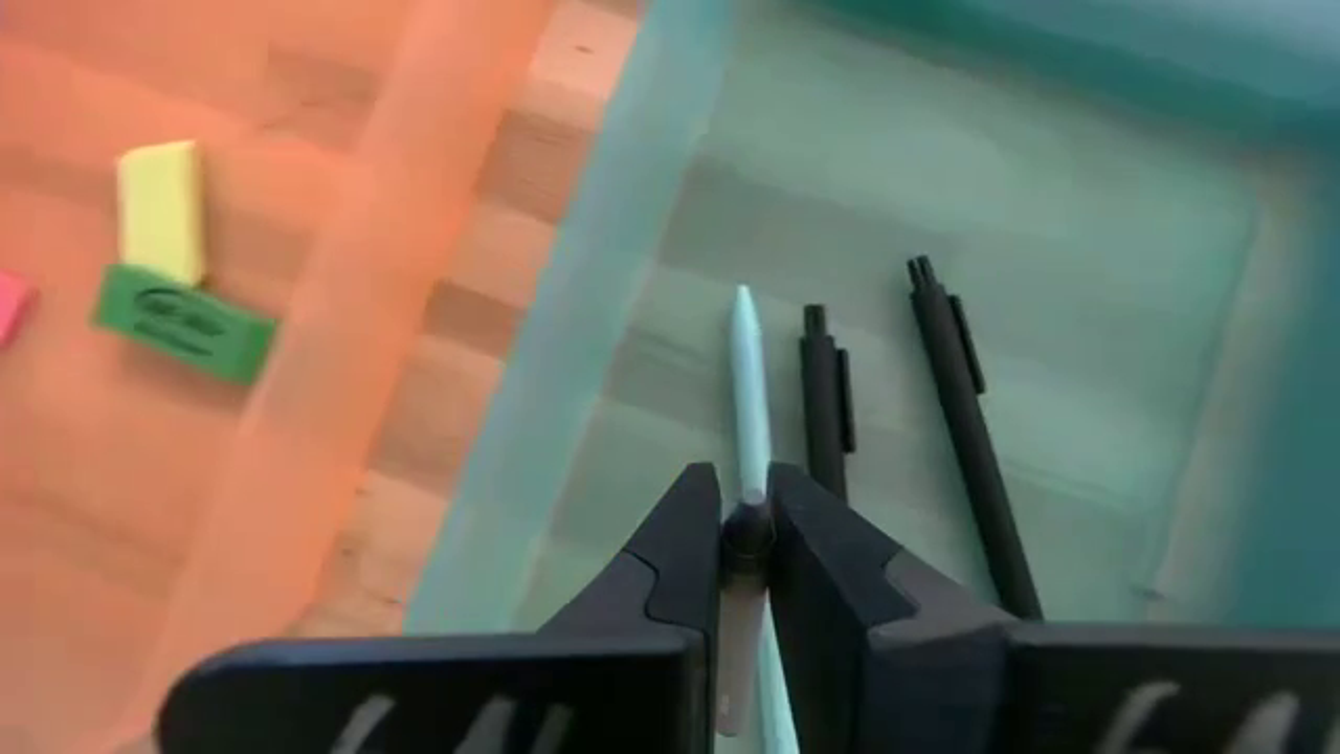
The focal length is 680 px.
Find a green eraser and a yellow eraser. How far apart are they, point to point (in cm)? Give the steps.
Green eraser: at (170, 315), depth ≈ 19.3 cm
Yellow eraser: at (160, 168), depth ≈ 20.6 cm
Offset across the image ≈ 4.8 cm
Depth offset = 20.6 - 19.3 = 1.3 cm
Straight-line distance = √(offset across the image² + depth offset²) = √(4.8² + 1.3²) = 5.0 cm
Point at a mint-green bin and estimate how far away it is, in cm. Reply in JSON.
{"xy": [840, 139], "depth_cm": 20.8}
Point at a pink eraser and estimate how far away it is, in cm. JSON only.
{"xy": [21, 296], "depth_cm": 20.6}
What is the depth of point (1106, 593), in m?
0.19
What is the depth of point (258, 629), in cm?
18.9
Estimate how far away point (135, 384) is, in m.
0.21
